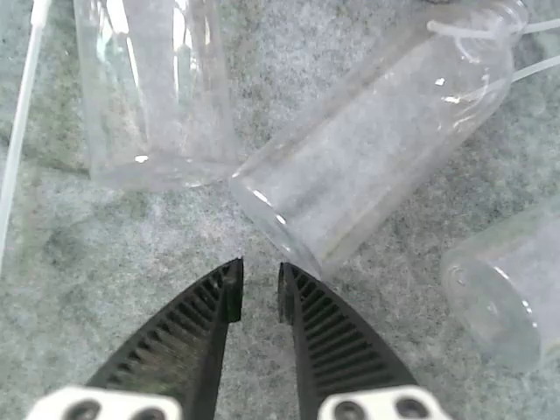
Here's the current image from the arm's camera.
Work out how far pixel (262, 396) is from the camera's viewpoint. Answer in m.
It's about 0.134 m away.

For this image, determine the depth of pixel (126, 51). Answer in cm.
It's roughly 13.9 cm from the lens.

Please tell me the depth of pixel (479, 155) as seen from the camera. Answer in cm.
14.8 cm, roughly.

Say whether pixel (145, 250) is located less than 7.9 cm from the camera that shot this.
no

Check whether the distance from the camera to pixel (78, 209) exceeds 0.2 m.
no

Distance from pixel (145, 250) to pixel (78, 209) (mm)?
About 26 mm, straight-line.

